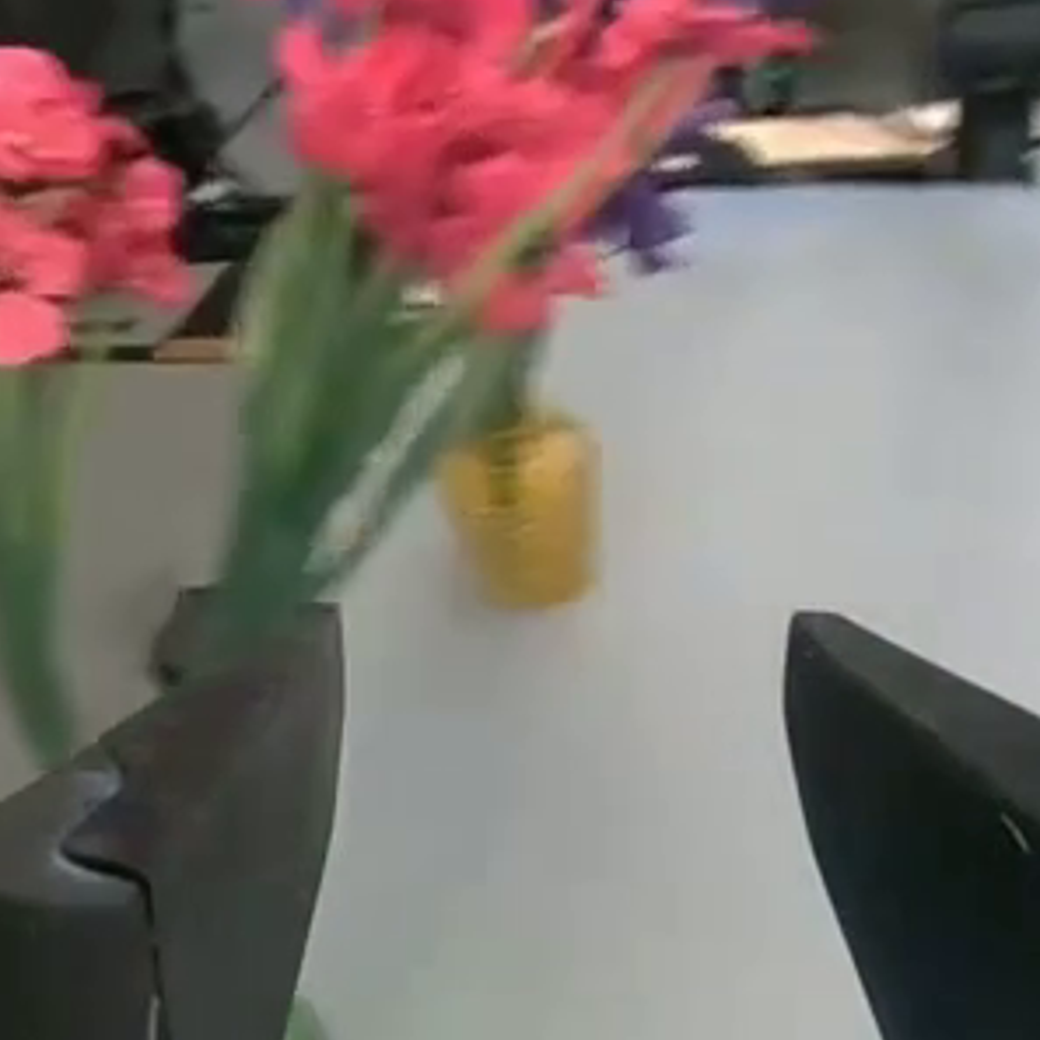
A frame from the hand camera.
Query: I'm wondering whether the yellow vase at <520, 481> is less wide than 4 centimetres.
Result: no
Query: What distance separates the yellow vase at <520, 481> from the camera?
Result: 20.3 inches
